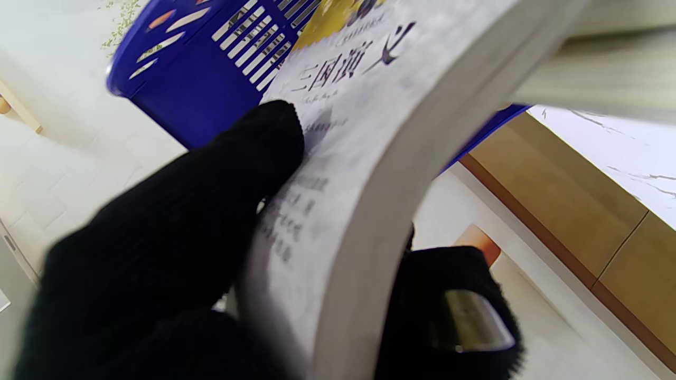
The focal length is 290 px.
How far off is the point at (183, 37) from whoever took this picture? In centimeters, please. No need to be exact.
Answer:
Approximately 20 cm.
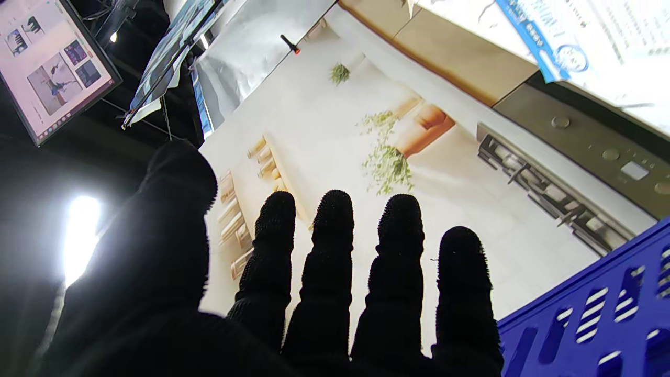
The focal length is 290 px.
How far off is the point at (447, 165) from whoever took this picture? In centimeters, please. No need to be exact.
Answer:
Approximately 61 cm.
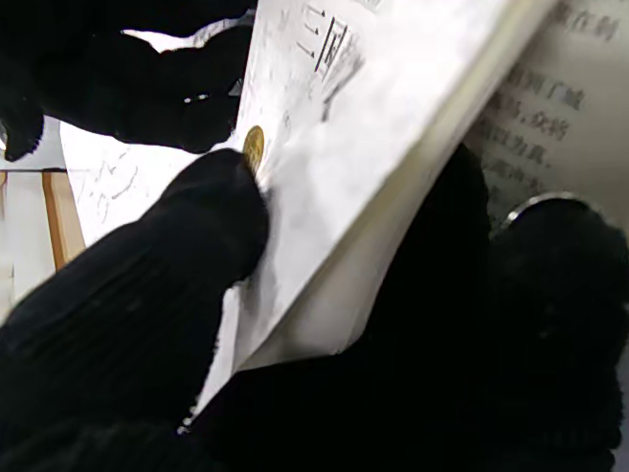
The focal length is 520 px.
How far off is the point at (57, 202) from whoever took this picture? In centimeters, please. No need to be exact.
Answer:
Approximately 102 cm.
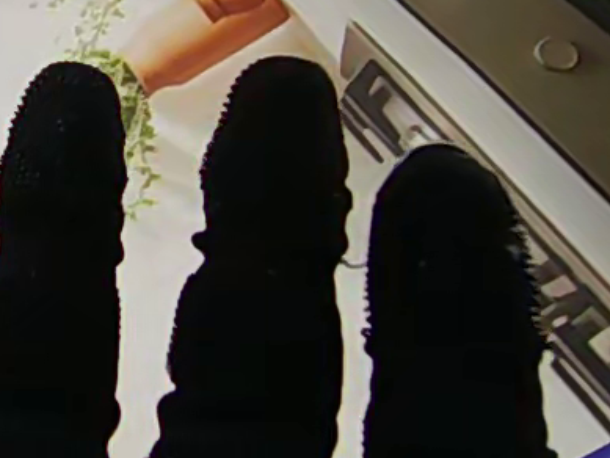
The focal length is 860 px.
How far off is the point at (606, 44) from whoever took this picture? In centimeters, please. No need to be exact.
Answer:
Approximately 62 cm.
